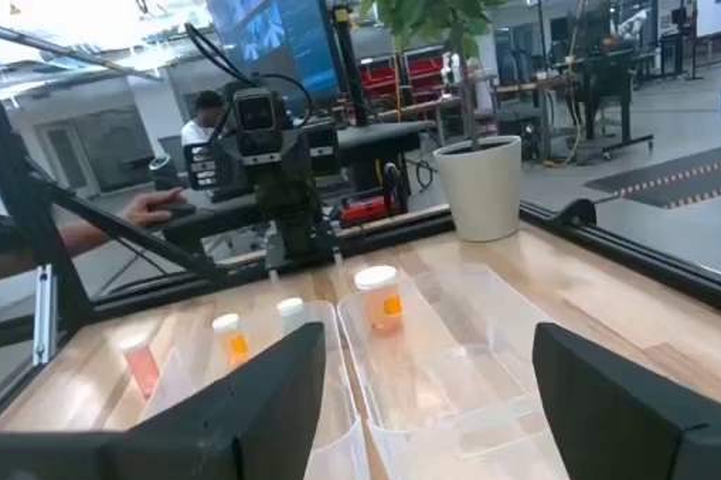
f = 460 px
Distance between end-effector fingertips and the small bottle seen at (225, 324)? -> 40.3cm
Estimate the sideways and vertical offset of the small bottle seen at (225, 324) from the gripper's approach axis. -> left: 16.6cm, down: 17.6cm
